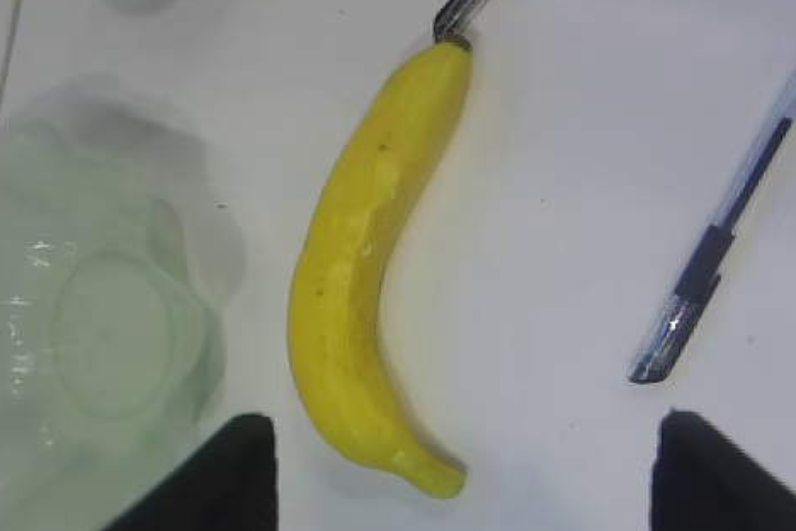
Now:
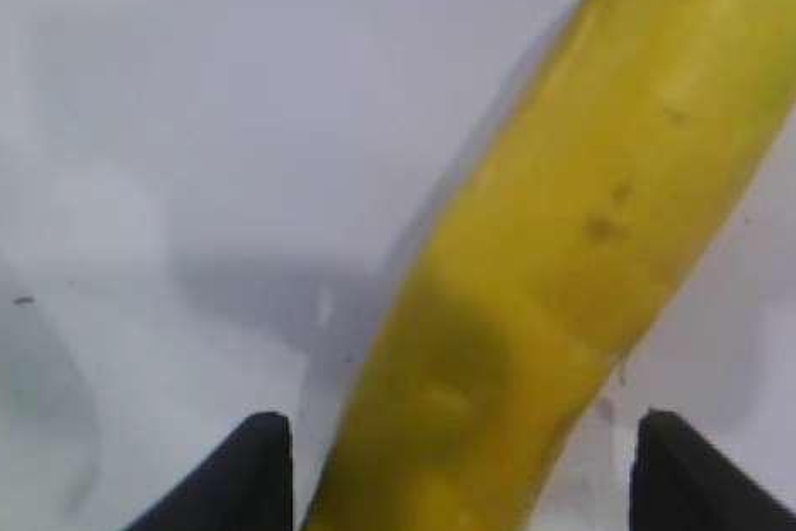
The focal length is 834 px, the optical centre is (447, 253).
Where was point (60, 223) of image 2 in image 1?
[238, 172]
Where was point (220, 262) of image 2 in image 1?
[293, 183]
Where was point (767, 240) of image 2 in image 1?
[469, 162]
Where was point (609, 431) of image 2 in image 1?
[422, 236]
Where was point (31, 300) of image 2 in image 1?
[224, 206]
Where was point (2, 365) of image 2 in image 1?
[214, 230]
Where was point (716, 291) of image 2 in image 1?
[454, 181]
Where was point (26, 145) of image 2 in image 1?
[228, 143]
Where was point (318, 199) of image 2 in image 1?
[327, 157]
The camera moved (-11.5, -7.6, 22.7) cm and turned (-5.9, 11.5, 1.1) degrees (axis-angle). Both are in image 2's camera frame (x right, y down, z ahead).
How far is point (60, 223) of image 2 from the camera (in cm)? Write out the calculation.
Match in image 1: (238, 172)
Lens distortion: small
Corrected for the turn = (238, 172) rotated by (5.9, -11.5, -1.1) degrees = (40, 80)
Shift in y = 80 - 223 = -143 px
Pixels from centre = 80 - 253 = -173 px
Depth = (focal length * move down - pixels from centre * move ahead) / shift = (834 * (-7.6) - (-173) * 22.7) / (-143) = (-6338.4 - (-3927.1)) / (-143) = -2411.3 / (-143) = 16.9 cm
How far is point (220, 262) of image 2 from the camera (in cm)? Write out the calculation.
Match in image 1: (293, 183)
Lens distortion: small
Corrected for the turn = (293, 183) rotated by (5.9, -11.5, -1.1) degrees = (105, 93)
Shift in y = 93 - 262 = -169 px
Pixels from centre = 93 - 253 = -160 px
Depth = (focal length * move down - pixels from centre * move ahead) / shift = (834 * (-7.6) - (-160) * 22.7) / (-169) = (-6338.4 - (-3632)) / (-169) = -2706.4 / (-169) = 16.0 cm
